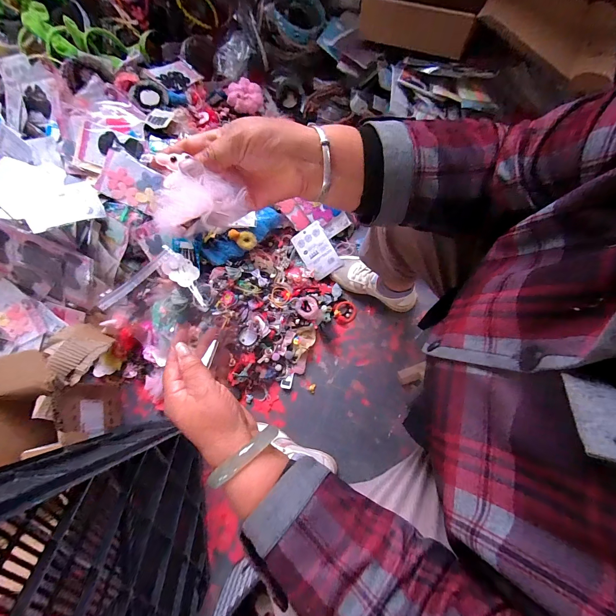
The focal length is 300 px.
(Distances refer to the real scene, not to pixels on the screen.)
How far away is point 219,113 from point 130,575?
104.4 centimetres

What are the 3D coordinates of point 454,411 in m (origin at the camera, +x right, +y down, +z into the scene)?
(0.121, 0.086, 0.253)

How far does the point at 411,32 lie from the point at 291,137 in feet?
2.753

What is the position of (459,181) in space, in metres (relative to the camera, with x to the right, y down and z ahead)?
(0.140, -0.117, 0.283)

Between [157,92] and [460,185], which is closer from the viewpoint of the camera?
[460,185]

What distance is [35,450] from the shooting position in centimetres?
64.8

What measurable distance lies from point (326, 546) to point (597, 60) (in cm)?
121.3

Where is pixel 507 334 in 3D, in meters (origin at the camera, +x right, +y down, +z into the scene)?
(0.146, 0.019, 0.222)

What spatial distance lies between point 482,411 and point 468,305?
8.6cm

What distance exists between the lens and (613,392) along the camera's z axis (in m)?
0.154

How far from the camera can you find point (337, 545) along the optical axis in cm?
24.3

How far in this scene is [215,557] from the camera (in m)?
0.713

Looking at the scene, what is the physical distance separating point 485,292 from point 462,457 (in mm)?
132

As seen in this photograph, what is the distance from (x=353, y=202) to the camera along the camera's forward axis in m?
0.292

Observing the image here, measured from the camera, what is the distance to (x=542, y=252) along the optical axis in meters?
0.235

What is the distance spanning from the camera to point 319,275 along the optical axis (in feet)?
2.734

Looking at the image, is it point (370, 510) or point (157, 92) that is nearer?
point (370, 510)

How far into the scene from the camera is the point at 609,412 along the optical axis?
147 mm

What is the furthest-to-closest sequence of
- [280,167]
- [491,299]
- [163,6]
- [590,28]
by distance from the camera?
[163,6]
[590,28]
[280,167]
[491,299]

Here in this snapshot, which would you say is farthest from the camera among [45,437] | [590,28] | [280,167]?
[590,28]

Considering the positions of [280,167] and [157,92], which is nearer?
[280,167]

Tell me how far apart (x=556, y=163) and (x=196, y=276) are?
2.417ft

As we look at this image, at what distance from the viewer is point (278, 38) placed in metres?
0.869
